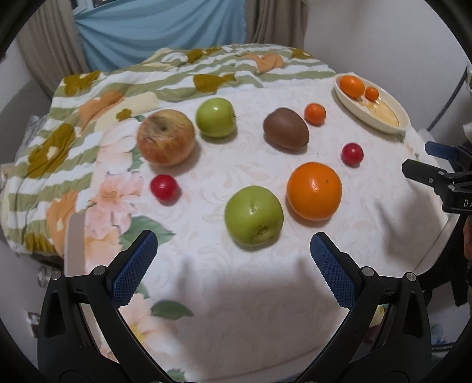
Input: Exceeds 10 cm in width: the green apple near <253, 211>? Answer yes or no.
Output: no
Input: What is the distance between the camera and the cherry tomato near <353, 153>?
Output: 20.2 cm
